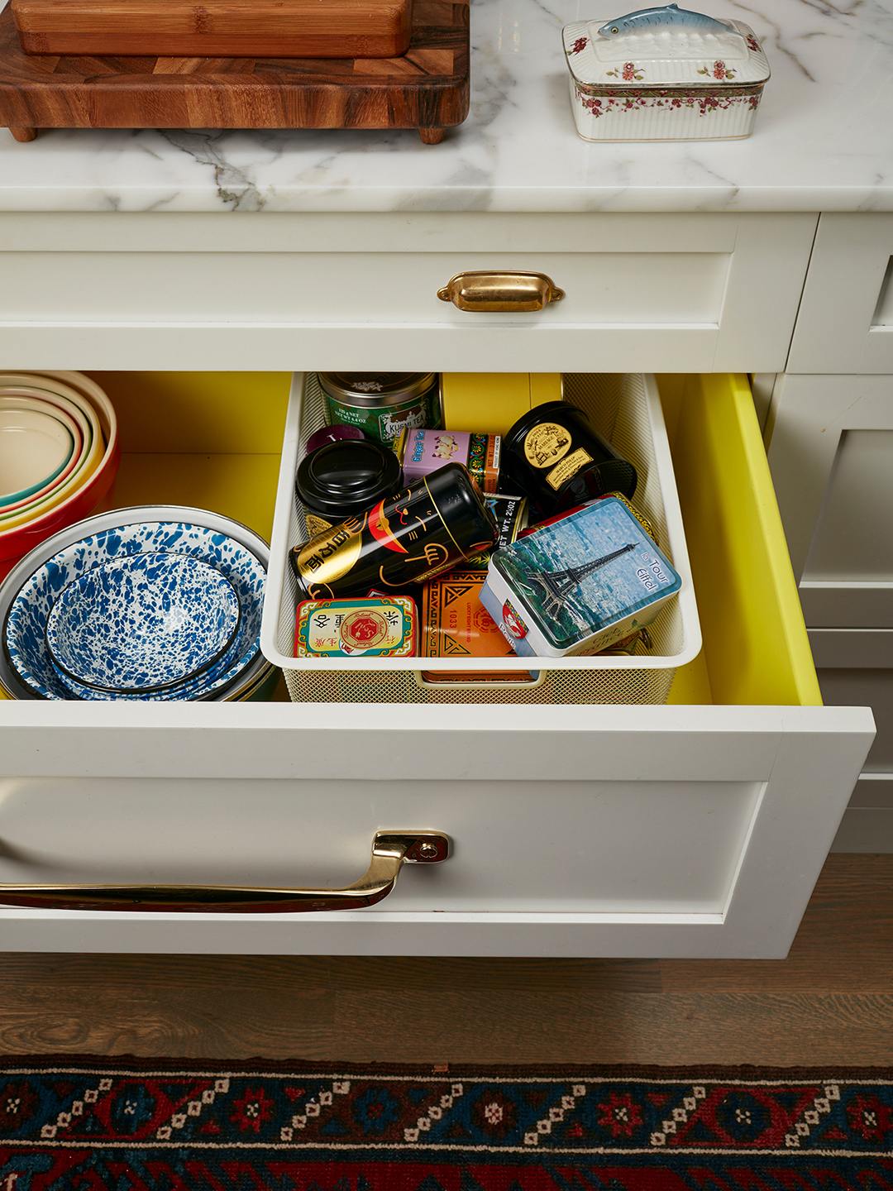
### Quick one: is the white mesh storage bin under 7 inches wide?
[1] Yes
[2] No
2

### Would the dark brown tin with gold label at <398, 540> go between two walls 1 inch apart?
[1] No
[2] Yes
1

### which one is more distant the blue eiffel tower tin at <578, 582> or the blue speckled enamel bowl at <142, 622>
[1] the blue eiffel tower tin
[2] the blue speckled enamel bowl
2

